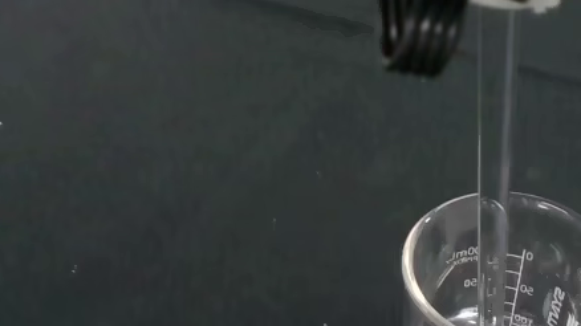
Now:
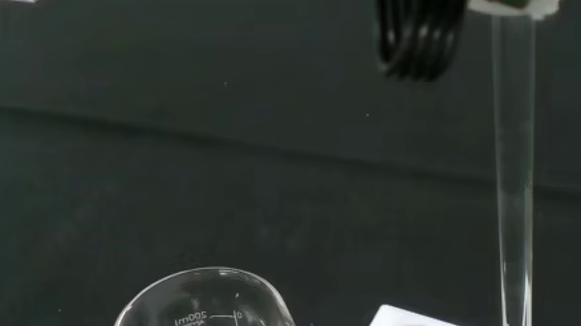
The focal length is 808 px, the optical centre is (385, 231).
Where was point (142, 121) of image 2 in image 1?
[353, 16]
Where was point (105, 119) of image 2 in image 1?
[312, 10]
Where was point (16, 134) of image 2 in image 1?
[217, 15]
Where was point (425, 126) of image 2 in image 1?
out of view
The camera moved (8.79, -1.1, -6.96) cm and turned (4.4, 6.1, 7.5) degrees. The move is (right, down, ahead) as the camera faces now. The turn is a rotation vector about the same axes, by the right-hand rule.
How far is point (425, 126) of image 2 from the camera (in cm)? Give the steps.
Match in image 1: out of view, so can't triangulate
Depth ≈ 61.3 cm
